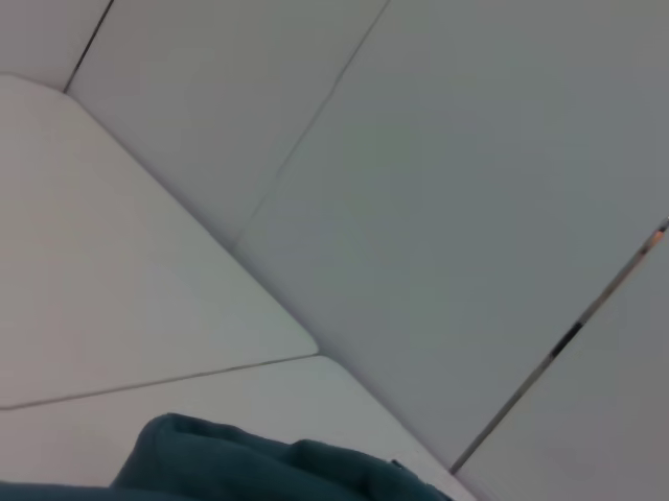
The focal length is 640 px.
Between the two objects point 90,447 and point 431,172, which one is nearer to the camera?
point 90,447

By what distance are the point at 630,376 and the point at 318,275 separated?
0.355 meters

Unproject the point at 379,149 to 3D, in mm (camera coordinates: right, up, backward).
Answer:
(61, 123, -746)

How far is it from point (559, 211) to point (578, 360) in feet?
0.490

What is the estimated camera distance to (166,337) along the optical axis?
0.569 m

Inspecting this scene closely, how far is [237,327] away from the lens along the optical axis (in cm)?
66.9

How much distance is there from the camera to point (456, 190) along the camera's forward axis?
2.291 ft

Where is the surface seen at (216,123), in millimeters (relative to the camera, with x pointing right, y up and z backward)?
(-150, 178, -865)

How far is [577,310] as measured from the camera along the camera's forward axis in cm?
63.3

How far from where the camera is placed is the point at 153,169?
0.917 m

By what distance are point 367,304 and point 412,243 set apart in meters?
0.089

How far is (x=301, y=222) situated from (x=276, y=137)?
0.119 meters

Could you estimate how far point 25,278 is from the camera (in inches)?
20.42

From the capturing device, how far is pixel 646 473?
59.9cm

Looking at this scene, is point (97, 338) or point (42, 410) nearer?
point (42, 410)

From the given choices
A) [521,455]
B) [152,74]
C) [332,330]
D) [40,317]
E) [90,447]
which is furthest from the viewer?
[152,74]

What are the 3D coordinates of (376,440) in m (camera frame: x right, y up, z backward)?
(0.049, -0.187, -0.640)

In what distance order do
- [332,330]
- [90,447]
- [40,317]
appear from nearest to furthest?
[90,447] < [40,317] < [332,330]

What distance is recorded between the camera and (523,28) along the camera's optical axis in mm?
673

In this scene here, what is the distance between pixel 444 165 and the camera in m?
0.706

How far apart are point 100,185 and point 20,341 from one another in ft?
1.186

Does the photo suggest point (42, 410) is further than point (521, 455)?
No

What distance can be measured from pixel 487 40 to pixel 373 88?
0.452ft
